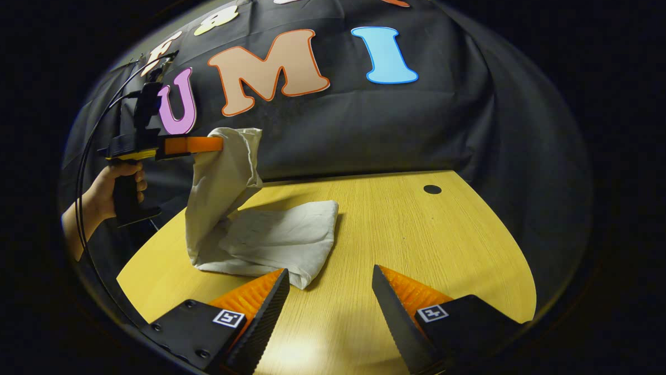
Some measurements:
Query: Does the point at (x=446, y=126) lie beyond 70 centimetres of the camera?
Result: No.
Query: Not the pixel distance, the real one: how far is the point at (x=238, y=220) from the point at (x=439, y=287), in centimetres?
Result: 47.2 centimetres.
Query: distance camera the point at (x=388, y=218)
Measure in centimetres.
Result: 39.9 centimetres.
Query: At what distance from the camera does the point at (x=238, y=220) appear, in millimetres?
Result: 407 millimetres.
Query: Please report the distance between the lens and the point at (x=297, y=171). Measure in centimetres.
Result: 62.4 centimetres.
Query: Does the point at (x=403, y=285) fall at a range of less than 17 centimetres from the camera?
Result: Yes.
